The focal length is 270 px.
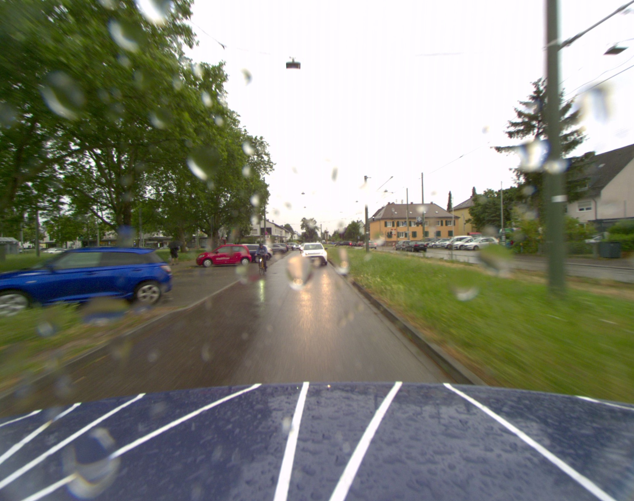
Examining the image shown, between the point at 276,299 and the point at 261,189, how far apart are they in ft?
85.0

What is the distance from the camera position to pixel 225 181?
64.8 ft

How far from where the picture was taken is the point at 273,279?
1424 cm

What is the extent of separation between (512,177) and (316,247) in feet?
63.1

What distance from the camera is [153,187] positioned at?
31572 millimetres

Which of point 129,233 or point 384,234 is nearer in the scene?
point 129,233

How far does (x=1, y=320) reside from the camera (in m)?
5.16

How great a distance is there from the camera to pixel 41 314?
5.58 meters

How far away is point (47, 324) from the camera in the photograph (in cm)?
470

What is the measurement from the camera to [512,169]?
2511 centimetres

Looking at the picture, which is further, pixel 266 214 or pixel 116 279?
pixel 266 214

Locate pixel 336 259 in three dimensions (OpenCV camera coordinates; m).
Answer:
(1.31, 0.66, 19.89)

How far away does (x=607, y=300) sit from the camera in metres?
5.95

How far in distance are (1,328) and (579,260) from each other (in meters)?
25.7

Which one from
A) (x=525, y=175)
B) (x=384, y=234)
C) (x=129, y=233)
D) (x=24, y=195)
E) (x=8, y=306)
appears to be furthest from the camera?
(x=384, y=234)

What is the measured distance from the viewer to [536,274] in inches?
436

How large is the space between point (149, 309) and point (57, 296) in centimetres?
181

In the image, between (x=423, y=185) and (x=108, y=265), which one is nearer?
(x=108, y=265)

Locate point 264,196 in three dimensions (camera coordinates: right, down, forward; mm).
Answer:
(-6560, -6561, 33117)

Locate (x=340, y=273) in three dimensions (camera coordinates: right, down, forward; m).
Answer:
(1.11, 1.09, 13.43)

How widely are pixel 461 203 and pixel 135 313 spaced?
88.8m

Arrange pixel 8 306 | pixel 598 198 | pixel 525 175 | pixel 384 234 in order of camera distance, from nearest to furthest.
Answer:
pixel 8 306 → pixel 525 175 → pixel 598 198 → pixel 384 234

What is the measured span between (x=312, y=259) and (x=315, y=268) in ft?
2.88
